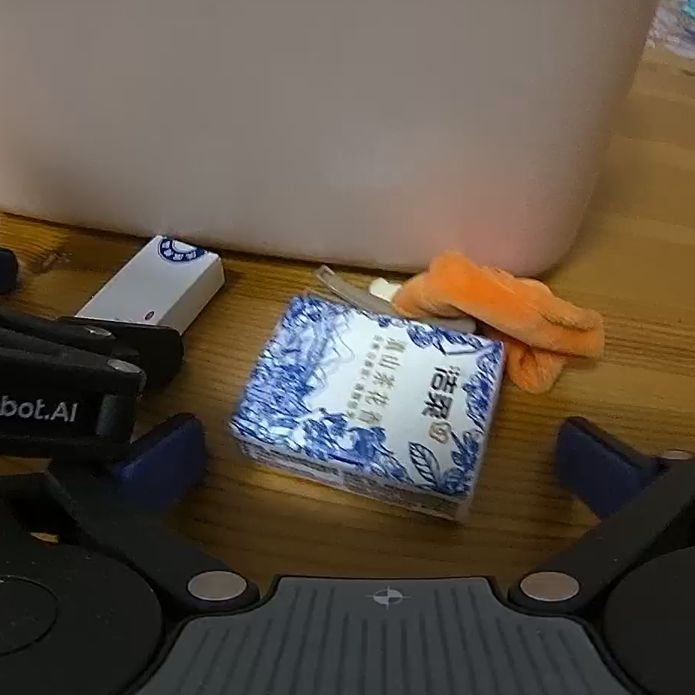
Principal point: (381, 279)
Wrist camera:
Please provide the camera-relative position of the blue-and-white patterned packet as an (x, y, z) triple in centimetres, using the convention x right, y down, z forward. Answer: (-0.4, 2.8, 14.0)
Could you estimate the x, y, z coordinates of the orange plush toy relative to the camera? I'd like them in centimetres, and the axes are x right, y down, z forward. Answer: (3.1, 0.6, 14.7)
